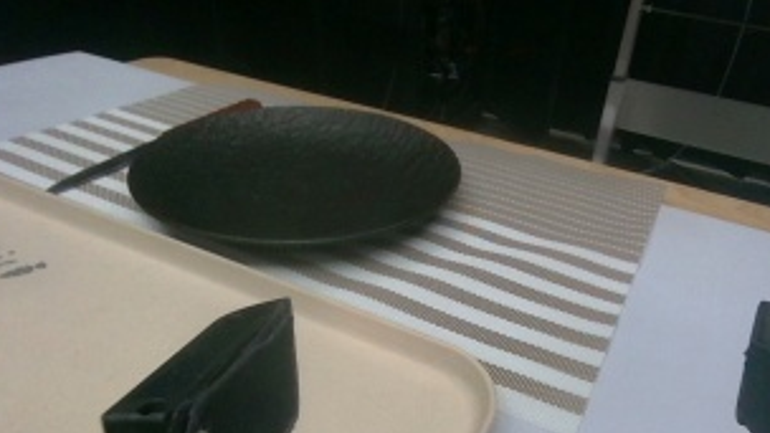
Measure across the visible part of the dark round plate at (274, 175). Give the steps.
Physical span ≈ 20.3 cm
Opposite edges: (127, 175), (459, 175)
Apparent span = 459 − 127 = 332 px
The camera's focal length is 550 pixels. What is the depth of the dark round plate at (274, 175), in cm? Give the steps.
Distance = focal length × physical span / apparent span = 550 × 20.3 / 332 = 33.6 cm
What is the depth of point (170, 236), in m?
0.320
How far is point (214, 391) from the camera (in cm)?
6.8
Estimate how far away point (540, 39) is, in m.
1.652
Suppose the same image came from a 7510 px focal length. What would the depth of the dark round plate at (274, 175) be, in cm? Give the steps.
Distance = focal length × physical span / apparent span = 7510 × 20.3 / 332 = 459.2 cm
